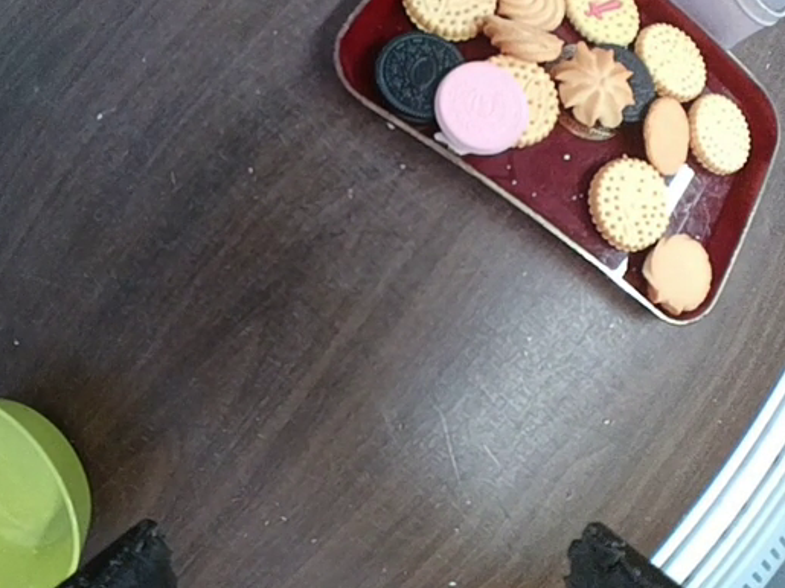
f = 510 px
Say the move that gets the fingers lined up with the red tray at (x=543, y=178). Answer in millimeters.
87 right, 39 up

Quick one: fingertip distance to the green bowl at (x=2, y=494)? Answer in millimeters. Number only.
251

Range to the red tray? Answer in millimeters. Number only.
244

